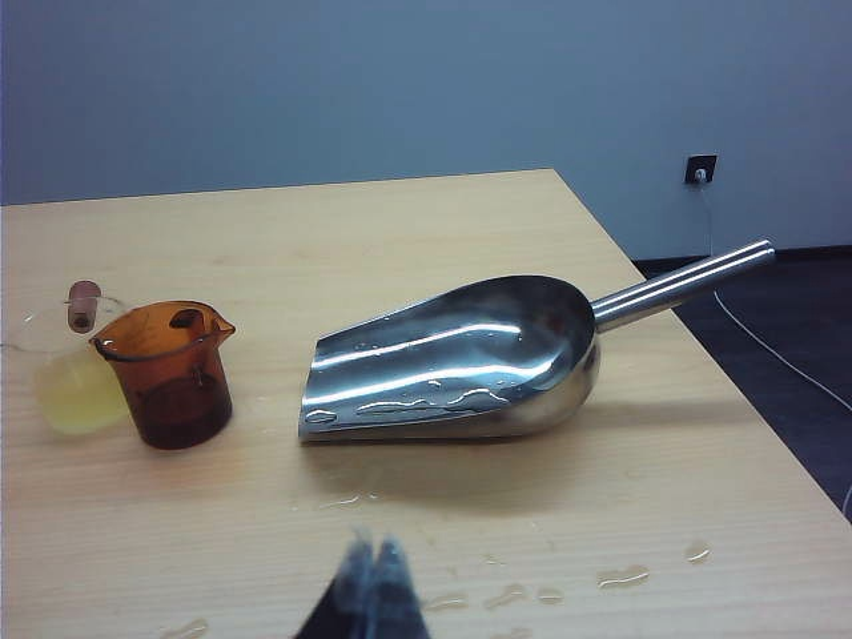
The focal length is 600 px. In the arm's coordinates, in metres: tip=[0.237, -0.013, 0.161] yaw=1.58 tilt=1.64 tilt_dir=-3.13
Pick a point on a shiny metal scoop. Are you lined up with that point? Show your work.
Shiny metal scoop: pixel (453, 360)
Spot straight below the gripper: below the image
Offset right in the image ≈ 0.009 m
Offset up in the image ≈ 0.238 m
Image right, in the arm's axes = (cos(yaw), sin(yaw)) = (cos(1.58), sin(1.58)) = (-0.009, 1.000)
Image up, in the arm's axes = (-sin(yaw), cos(yaw)) = (-1.000, -0.009)
Move = offset right * image right + offset up * image up = 0.009 * (-0.009, 1.000) + 0.238 * (-1.000, -0.009) = (-0.238, 0.007) m
Target = tip + move = (0.237, -0.013) + (-0.238, 0.007) = (-0.001, -0.006) m
Distance to move = sqrt((-0.238)^2 + 0.007^2) = 0.238 m
Lined up (within 0.02 m)? 0.238 >= 0.02, so no
